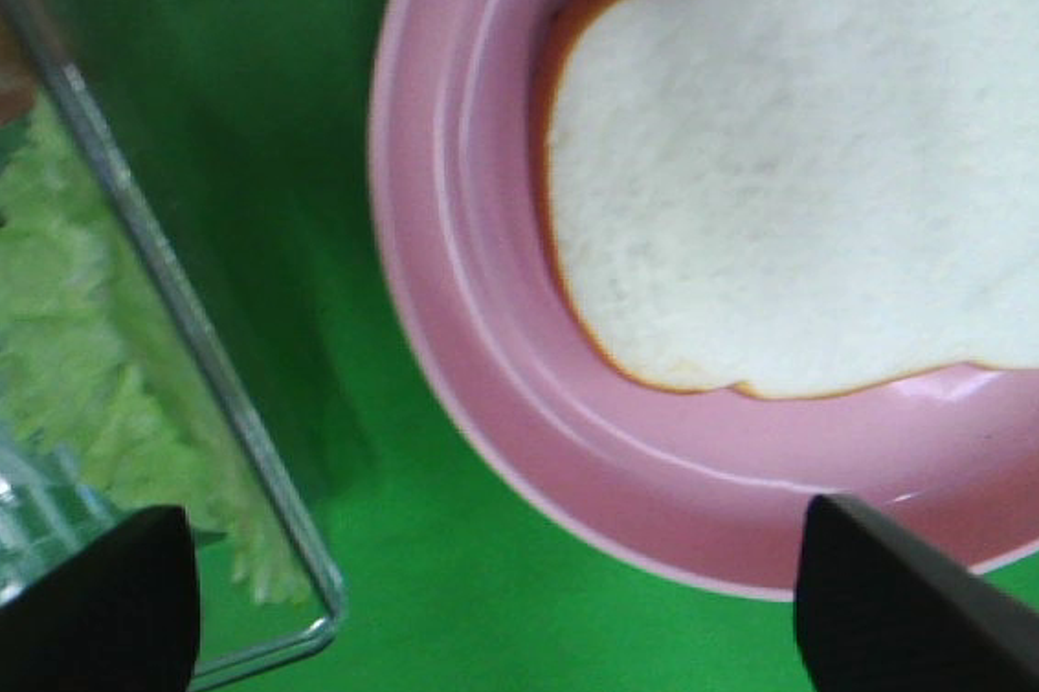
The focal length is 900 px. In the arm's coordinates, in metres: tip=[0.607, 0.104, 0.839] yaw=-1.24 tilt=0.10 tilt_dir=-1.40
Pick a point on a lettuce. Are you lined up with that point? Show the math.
Lettuce: at (85, 362)
Where the gripper would land: (454, 335)
Gap right in the image ~ -0.085 m
Gap up in the image ~ -0.015 m
Image right, in the arm's axes = (cos(yaw), sin(yaw)) = (cos(-1.24), sin(-1.24)) = (0.325, -0.946)
Image up, in the arm's axes = (-sin(yaw), cos(yaw)) = (0.946, 0.325)
Move = gap right * image right + gap up * image up = -0.085 * (0.325, -0.946) + (-0.015) * (0.946, 0.325) = (-0.042, 0.076) m
Target = tip + move = (0.607, 0.104) + (-0.042, 0.076) = (0.565, 0.180) m
Length of the move = sqrt((-0.042)**2 + 0.076**2) = 0.087 m
Lined up (within 0.02 m)? 0.087 >= 0.02, so no
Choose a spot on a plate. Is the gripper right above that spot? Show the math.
Plate: at (692, 487)
Where the gripper would land: (454, 335)
Gap right in the image ~ 0.061 m
Gap up in the image ~ -0.045 m
Image right, in the arm's axes = (cos(yaw), sin(yaw)) = (cos(-1.24), sin(-1.24)) = (0.325, -0.946)
Image up, in the arm's axes = (-sin(yaw), cos(yaw)) = (0.946, 0.325)
Move = gap right * image right + gap up * image up = 0.061 * (0.325, -0.946) + (-0.045) * (0.946, 0.325) = (-0.023, -0.072) m
Target = tip + move = (0.607, 0.104) + (-0.023, -0.072) = (0.584, 0.032) m
Length of the move = sqrt((-0.023)**2 + (-0.072)**2) = 0.076 m
Lined up (within 0.02 m)? 0.076 >= 0.02, so no
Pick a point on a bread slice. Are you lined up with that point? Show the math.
Bread slice: at (812, 147)
Where the gripper would land: (454, 335)
Gap right in the image ~ 0.072 m
Gap up in the image ~ 0.042 m
Image right, in the arm's axes = (cos(yaw), sin(yaw)) = (cos(-1.24), sin(-1.24)) = (0.325, -0.946)
Image up, in the arm's axes = (-sin(yaw), cos(yaw)) = (0.946, 0.325)
Move = gap right * image right + gap up * image up = 0.072 * (0.325, -0.946) + 0.042 * (0.946, 0.325) = (0.063, -0.054) m
Target = tip + move = (0.607, 0.104) + (0.063, -0.054) = (0.670, 0.050) m
Length of the move = sqrt(0.063**2 + (-0.054)**2) = 0.083 m
Lined up (within 0.02 m)? 0.083 >= 0.02, so no
